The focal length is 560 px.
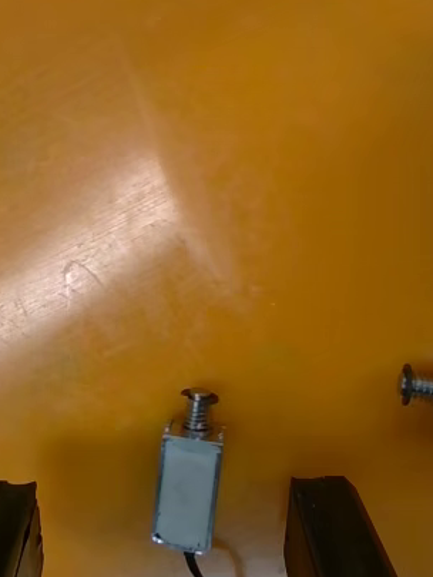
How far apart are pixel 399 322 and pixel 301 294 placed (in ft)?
0.060

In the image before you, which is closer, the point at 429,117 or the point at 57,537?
the point at 429,117

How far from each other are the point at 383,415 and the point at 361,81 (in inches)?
2.41

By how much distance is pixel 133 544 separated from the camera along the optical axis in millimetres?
119

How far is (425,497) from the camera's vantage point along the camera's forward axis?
0.112 m

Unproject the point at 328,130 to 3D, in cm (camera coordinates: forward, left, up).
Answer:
(10.0, -2.0, 2.9)

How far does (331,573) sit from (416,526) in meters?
0.037

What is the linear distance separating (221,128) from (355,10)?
0.031 m

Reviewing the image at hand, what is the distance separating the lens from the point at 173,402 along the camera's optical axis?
0.112 m

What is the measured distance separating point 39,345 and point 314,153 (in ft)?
0.215

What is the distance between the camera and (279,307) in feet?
0.351

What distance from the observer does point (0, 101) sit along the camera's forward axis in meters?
0.103

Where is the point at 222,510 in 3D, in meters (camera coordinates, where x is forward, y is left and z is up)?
(0.116, -0.001, -0.044)

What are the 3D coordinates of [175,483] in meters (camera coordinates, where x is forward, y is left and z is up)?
(0.105, 0.008, -0.035)

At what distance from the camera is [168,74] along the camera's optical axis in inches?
3.95

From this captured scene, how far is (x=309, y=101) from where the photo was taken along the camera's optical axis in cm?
10.0

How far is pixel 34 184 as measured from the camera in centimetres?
10.6

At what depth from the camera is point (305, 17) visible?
97 millimetres

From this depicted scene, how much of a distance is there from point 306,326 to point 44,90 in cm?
6.7
